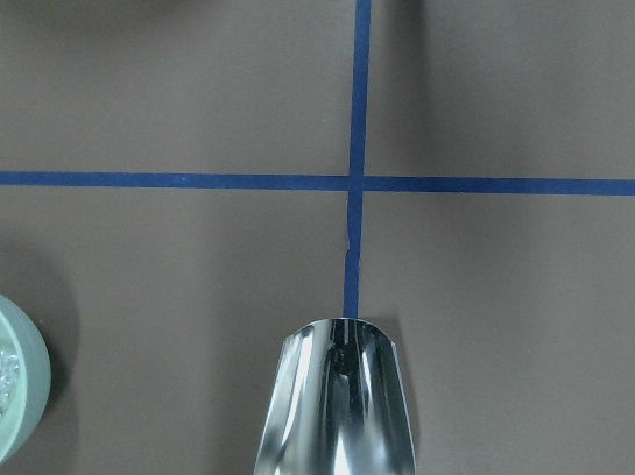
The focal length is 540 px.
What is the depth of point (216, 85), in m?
0.370
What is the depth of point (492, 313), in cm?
35.0
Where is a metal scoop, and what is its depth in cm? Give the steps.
Position in the image: (334, 472)
Edge pixels: (262, 438), (410, 438)
Apparent size = 410 - 262 = 148 px
Real size ≈ 9.2 cm
Depth = focal length × real size / apparent size = 540 × 9.2 / 148 = 33.6 cm
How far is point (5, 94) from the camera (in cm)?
38.6
